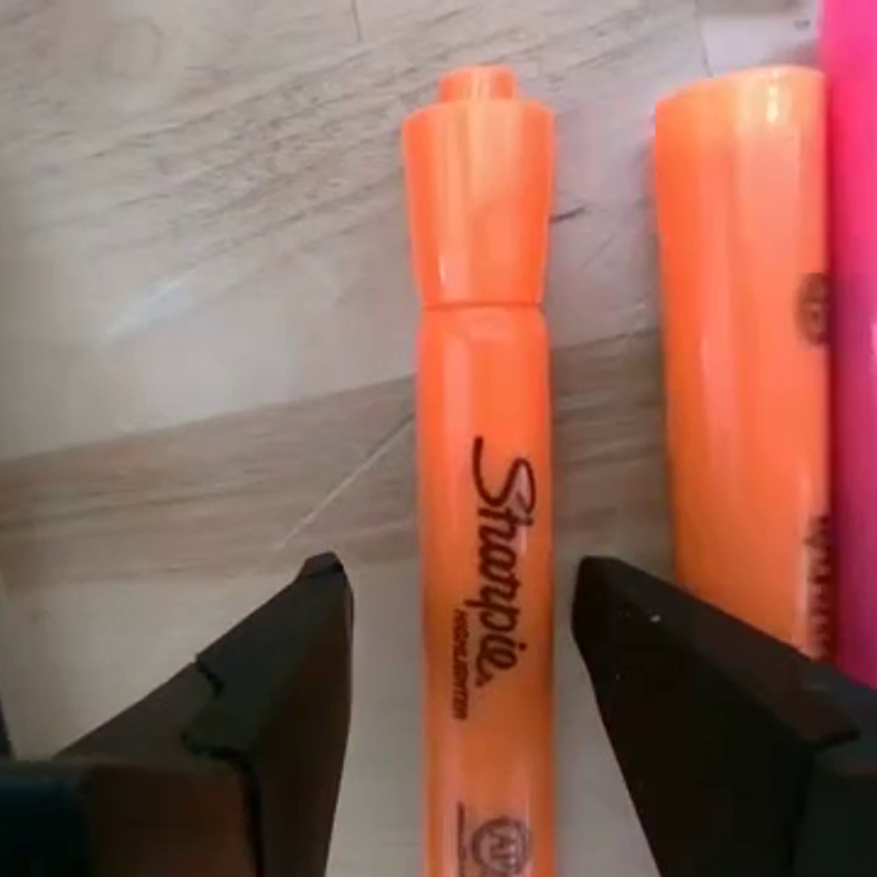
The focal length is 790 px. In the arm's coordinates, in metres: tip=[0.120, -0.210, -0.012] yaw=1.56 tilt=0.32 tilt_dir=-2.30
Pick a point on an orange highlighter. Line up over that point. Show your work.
Orange highlighter: pixel (483, 464)
Where the gripper would land: (462, 584)
Offset right in the picture ≈ 0.005 m
Offset up in the picture ≈ 0.019 m
Picture right, in the arm's axes = (cos(yaw), sin(yaw)) = (cos(1.56), sin(1.56)) = (0.011, 1.000)
Picture up, in the arm's axes = (-sin(yaw), cos(yaw)) = (-1.000, 0.011)
Move = offset right * picture right + offset up * picture up = 0.005 * (0.011, 1.000) + 0.019 * (-1.000, 0.011) = (-0.019, 0.005) m
New position = tip + move = (0.120, -0.210) + (-0.019, 0.005) = (0.101, -0.205) m
Length of the move = sqrt((-0.019)^2 + 0.005^2) = 0.01965 m
Already lined up (within 0.02 m)? 0.01965 < 0.02, so yes
